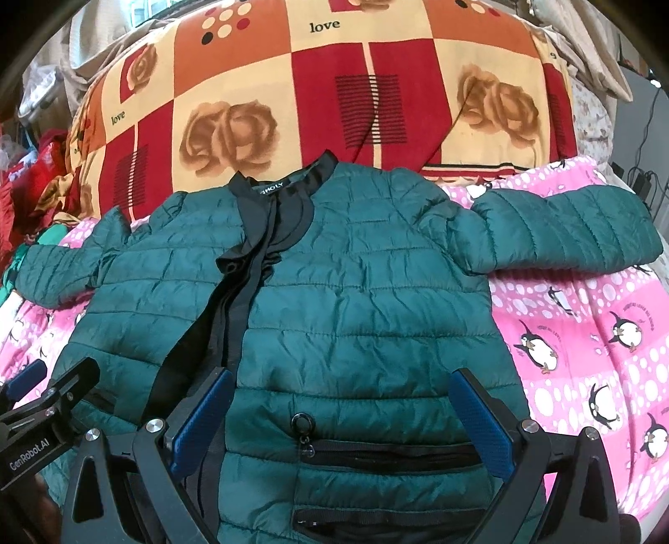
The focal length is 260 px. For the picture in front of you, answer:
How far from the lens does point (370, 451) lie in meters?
0.123

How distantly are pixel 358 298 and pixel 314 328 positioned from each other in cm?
4.3

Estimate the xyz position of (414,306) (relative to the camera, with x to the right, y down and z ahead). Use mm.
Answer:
(61, 8, 196)

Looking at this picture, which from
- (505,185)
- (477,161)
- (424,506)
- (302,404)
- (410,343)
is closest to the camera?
(424,506)

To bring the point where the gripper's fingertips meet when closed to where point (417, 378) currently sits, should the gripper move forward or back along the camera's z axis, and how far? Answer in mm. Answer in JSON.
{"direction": "forward", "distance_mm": 23}

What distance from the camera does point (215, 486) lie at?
10.9 cm

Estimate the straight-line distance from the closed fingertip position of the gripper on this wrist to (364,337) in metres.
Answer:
0.053

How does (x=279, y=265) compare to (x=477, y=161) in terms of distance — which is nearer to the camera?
(x=279, y=265)

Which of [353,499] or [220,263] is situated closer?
[353,499]

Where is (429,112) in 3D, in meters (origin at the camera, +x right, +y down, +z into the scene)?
(0.155, -0.308, 0.332)

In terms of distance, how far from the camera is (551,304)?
224 mm

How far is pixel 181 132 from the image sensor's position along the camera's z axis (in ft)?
1.183

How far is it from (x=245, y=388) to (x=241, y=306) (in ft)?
0.230

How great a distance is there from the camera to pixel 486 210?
22.1cm

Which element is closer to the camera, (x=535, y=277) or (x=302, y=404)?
(x=302, y=404)

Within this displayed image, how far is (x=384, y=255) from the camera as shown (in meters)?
0.241

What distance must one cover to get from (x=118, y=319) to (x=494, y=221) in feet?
1.266

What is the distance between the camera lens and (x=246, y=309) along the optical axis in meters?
0.196

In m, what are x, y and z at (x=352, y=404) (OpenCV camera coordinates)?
(0.009, 0.064, 0.144)

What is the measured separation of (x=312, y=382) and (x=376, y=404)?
4.1 cm

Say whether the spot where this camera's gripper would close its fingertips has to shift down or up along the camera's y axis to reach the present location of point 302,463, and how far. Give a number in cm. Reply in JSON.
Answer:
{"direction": "down", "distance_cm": 5.6}

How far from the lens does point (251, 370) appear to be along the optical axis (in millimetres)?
162

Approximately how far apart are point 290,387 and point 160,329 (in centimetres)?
13.2

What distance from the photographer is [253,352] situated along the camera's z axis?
0.562ft

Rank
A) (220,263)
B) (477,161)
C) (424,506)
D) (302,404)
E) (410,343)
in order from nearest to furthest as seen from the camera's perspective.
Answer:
(424,506) → (302,404) → (410,343) → (220,263) → (477,161)

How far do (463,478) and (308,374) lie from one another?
118 mm

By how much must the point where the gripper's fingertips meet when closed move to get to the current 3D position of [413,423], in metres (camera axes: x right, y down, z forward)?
(0.043, 0.037, 0.004)
